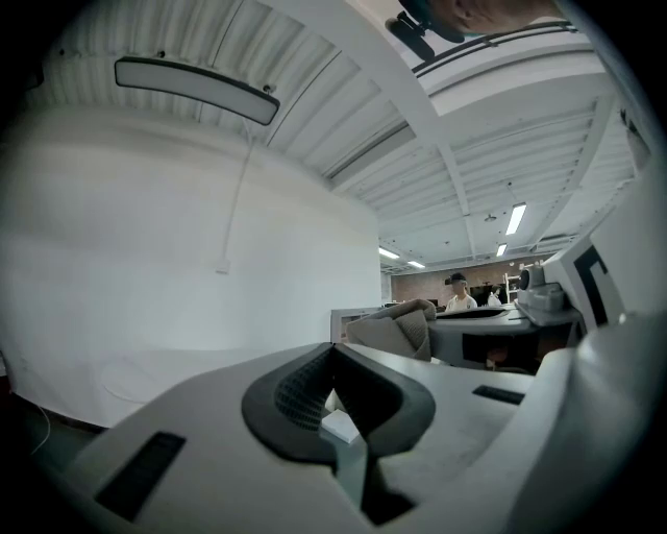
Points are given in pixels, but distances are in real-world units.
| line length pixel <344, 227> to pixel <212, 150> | 163.6 centimetres |
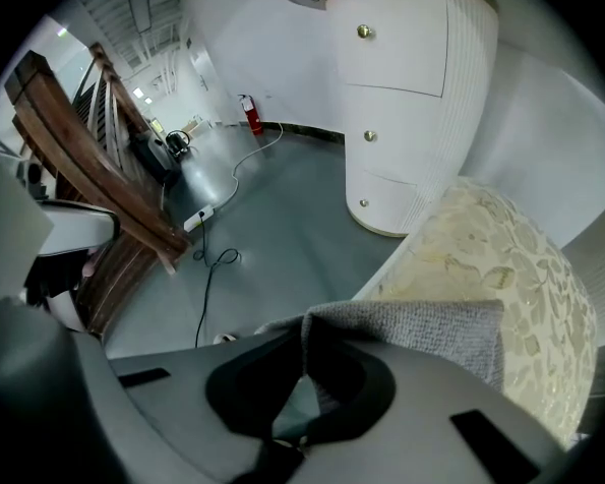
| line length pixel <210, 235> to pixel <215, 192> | 46.2 centimetres |
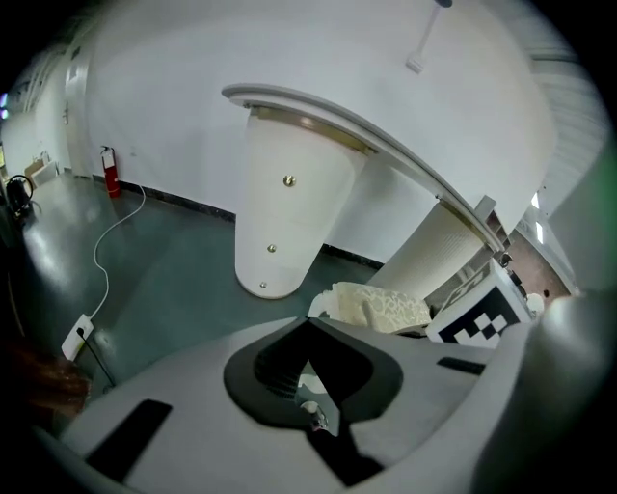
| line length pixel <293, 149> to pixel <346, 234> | 82.9 centimetres |
